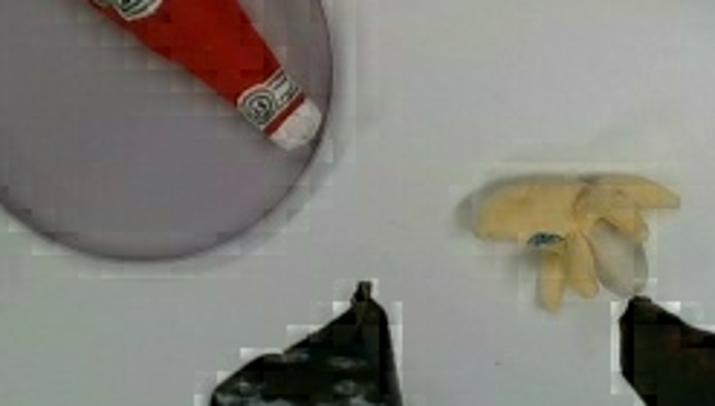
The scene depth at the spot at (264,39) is 58.4 cm.
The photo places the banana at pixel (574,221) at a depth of 59.1 cm.
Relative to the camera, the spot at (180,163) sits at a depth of 58.4 cm.
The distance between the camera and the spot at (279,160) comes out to 59.3 cm.
